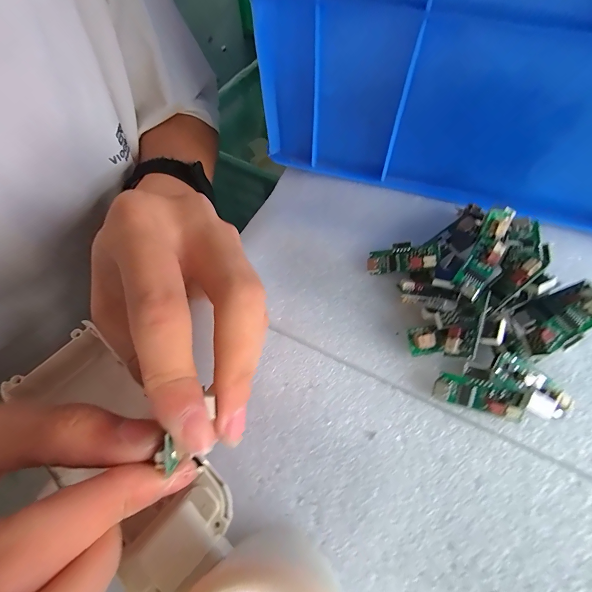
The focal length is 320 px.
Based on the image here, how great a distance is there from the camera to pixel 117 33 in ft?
0.681

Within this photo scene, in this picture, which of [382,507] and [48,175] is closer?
[382,507]

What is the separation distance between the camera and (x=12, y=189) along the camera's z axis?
0.173 meters

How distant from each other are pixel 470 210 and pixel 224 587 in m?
0.213

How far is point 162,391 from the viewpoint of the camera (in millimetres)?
99

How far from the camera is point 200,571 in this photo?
101mm

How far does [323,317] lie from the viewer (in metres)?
0.180

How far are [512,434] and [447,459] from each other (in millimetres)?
33

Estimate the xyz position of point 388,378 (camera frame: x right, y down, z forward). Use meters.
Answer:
(0.047, 0.042, 0.162)

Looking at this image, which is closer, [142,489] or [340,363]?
[142,489]

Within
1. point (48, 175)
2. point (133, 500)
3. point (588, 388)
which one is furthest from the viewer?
point (48, 175)

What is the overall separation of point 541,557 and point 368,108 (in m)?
0.235

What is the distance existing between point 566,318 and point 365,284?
0.325 ft

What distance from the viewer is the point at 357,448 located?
0.147m

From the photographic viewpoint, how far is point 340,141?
22.0cm

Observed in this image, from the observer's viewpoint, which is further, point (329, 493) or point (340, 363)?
point (340, 363)

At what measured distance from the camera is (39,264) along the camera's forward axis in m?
0.204

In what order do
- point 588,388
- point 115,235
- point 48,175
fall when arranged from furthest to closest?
point 48,175 > point 588,388 > point 115,235

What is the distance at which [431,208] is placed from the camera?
0.219 metres

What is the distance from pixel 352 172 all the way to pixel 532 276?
0.432ft

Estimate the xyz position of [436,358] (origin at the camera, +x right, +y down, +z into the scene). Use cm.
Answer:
(7.3, 3.2, 16.6)

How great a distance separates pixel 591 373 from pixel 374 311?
112mm

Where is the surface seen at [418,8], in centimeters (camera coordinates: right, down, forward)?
(5.4, -12.7, 14.3)
